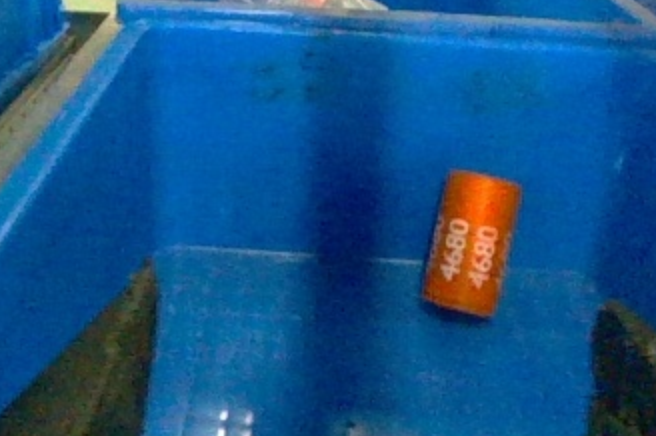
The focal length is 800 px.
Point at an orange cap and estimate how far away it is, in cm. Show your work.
Pixel: (473, 245)
Opposite edges: (457, 313), (485, 174)
Span in the image = √((485 - 457)² + (313 - 174)²) = 142 px
Real span ≈ 8.2 cm
Depth = focal length × real span / span in the image = 800 × 8.2 / 142 = 46.2 cm
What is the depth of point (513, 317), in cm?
48.0
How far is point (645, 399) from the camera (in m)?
0.08
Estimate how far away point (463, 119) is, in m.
0.49
